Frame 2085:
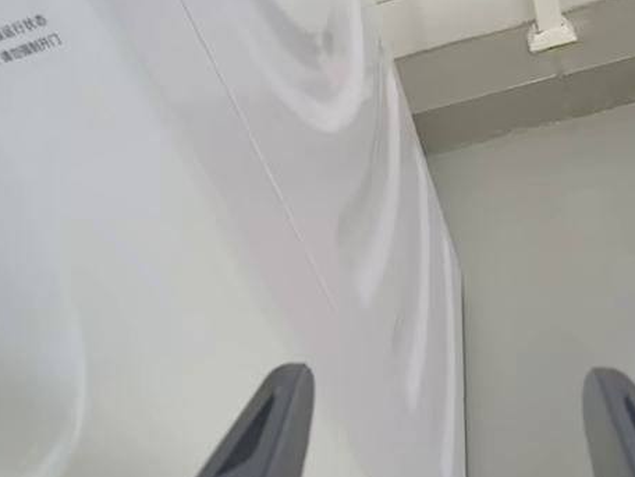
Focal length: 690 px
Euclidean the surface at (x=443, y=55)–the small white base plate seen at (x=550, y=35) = 7 inches.
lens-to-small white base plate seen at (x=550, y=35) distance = 38 inches.
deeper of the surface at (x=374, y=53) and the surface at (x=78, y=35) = The surface at (x=374, y=53).
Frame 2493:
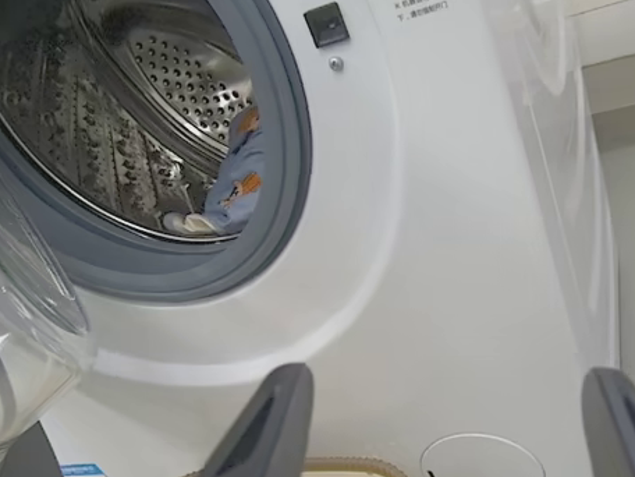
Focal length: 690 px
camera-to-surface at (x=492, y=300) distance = 17 inches.
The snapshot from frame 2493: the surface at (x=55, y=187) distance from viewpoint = 24 inches.
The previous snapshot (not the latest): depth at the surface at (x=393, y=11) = 41 inches.
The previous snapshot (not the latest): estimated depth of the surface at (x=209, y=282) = 11 inches.
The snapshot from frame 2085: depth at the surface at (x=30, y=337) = 13 inches.
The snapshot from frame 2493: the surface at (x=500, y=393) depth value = 19 inches.
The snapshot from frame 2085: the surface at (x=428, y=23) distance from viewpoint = 42 inches.
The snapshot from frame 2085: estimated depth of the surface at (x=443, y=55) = 43 inches.
